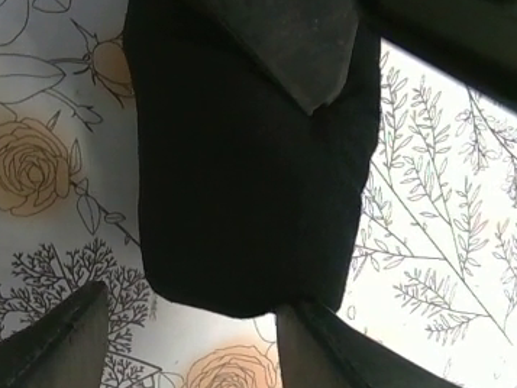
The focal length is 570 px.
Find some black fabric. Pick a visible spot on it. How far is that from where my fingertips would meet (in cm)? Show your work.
Where the fingertips would meet: at (190, 295), depth ≈ 14.9 cm
Black fabric: at (251, 183), depth ≈ 13.9 cm
Forward = object depth − fingertip depth = 13.9 − 14.9 = -1.0 cm
Right of the fingertips ≈ 1.5 cm
Down from the fingertips ≈ -2.9 cm
Total distance = √(forward² + right² + down²) = √((-1.0)² + 1.5² + (-2.9)²) = 3.4 cm
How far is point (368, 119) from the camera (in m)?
0.148
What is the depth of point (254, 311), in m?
0.146
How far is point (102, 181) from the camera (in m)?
0.164
